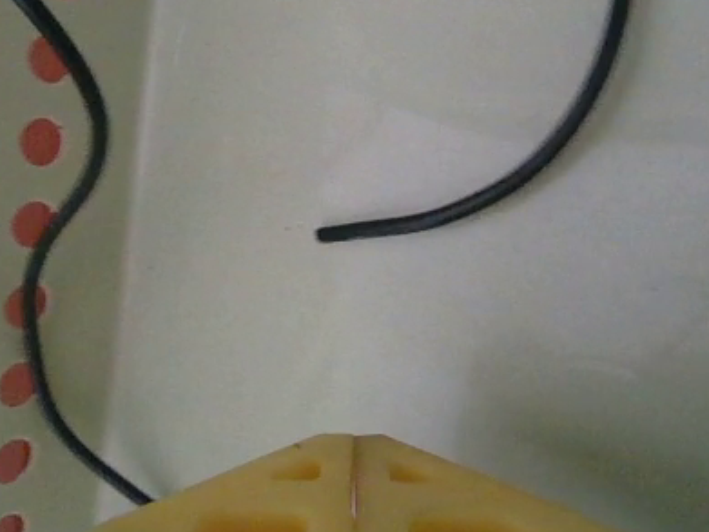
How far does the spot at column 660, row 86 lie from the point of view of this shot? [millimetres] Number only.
90
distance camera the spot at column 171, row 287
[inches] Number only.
5.4
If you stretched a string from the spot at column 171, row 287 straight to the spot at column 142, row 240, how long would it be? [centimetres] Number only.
1.2
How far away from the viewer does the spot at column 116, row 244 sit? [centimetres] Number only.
14.1
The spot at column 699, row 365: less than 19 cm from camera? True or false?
True
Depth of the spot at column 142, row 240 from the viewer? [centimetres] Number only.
13.9
